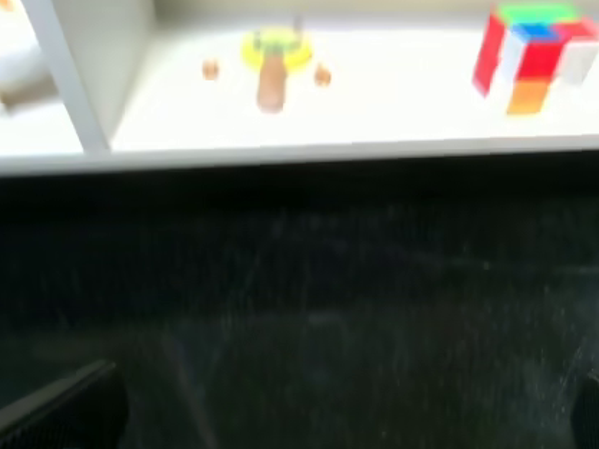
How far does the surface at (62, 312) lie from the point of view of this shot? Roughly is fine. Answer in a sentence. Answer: The surface at (62, 312) appears at a camera distance of 30 centimetres.
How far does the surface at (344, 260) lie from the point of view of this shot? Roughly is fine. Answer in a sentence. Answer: The surface at (344, 260) appears at a camera distance of 31 centimetres.
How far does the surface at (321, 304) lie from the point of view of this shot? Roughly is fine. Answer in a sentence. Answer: The surface at (321, 304) appears at a camera distance of 29 centimetres.
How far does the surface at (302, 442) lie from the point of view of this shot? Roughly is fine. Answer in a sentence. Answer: The surface at (302, 442) appears at a camera distance of 23 centimetres.
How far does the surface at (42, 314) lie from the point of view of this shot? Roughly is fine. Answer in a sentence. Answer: The surface at (42, 314) appears at a camera distance of 30 centimetres.
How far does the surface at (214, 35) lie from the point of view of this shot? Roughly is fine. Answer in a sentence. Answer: The surface at (214, 35) appears at a camera distance of 37 centimetres.
